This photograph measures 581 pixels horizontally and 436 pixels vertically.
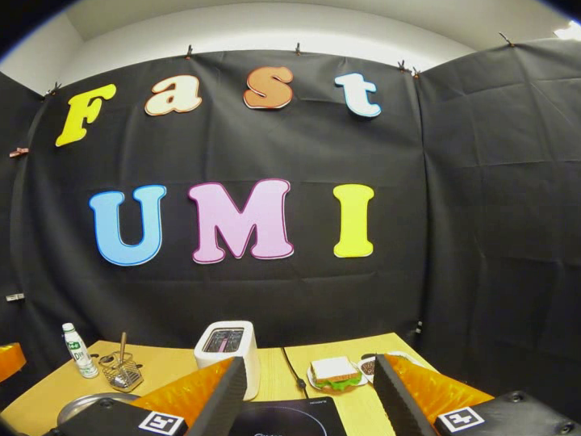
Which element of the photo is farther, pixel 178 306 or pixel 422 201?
pixel 422 201

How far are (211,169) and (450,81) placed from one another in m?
1.181

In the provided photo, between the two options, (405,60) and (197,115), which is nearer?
(197,115)

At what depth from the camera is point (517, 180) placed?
0.645 meters

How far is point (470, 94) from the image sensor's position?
2.645 feet

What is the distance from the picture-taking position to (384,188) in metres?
1.041

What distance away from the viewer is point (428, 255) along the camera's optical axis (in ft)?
3.436

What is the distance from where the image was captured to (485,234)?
2.529 ft

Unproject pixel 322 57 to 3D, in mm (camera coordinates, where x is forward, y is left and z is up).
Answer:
(1084, -141, 945)

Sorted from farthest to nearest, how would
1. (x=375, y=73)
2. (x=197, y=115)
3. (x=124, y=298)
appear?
(x=375, y=73), (x=197, y=115), (x=124, y=298)

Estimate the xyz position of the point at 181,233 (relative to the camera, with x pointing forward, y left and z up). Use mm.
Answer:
(912, 407, -58)

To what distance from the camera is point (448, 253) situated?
92.3cm

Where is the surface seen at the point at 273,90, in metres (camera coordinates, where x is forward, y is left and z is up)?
(1.016, 0.085, 0.638)

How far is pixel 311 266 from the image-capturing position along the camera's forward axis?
97.6 centimetres

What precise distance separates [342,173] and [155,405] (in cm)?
103.4

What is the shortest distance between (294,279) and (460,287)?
2.219 ft

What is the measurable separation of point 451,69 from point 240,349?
1.522 meters

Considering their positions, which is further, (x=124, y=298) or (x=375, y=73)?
(x=375, y=73)

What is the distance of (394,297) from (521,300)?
0.560 metres

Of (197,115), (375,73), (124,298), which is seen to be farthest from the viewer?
(375,73)

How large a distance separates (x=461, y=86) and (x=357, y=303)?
1.213 m

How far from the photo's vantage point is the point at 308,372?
0.596m

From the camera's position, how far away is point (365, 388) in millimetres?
483
